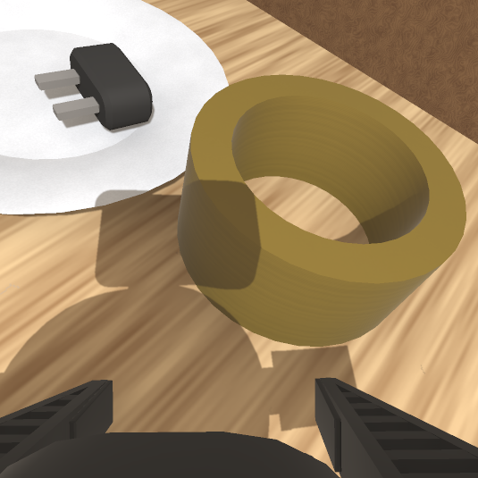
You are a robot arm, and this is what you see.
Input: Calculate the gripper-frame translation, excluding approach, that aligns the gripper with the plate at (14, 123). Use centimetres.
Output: 9.5 centimetres to the left, 10.1 centimetres up
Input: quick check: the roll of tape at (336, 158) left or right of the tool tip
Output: Right
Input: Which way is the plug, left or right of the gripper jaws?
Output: Left
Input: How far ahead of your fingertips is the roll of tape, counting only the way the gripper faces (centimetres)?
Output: 7.2 centimetres
